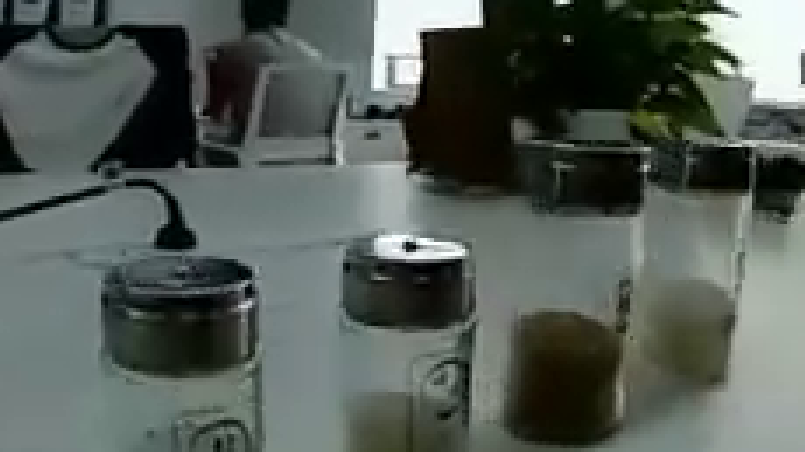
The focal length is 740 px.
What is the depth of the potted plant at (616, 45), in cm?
109.1
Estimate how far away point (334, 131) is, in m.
2.804
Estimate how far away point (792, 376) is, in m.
0.351
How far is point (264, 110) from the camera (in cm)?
264.7
